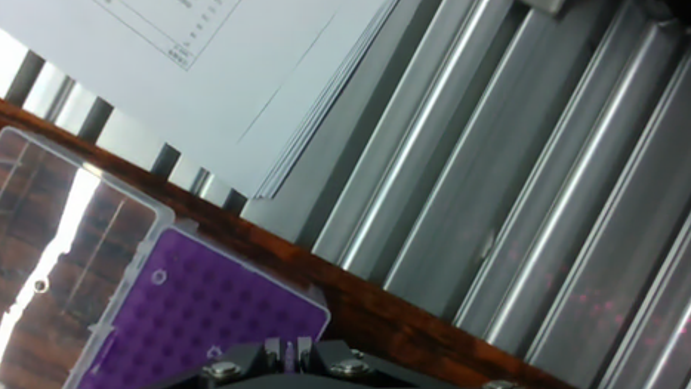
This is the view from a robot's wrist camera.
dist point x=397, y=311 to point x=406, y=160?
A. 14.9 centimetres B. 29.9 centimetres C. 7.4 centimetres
C.
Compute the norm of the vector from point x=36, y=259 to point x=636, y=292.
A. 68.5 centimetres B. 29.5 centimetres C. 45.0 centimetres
B.
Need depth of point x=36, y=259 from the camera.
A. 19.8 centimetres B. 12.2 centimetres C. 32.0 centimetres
C.
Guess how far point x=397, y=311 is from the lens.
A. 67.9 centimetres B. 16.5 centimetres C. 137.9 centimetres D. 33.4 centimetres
D.
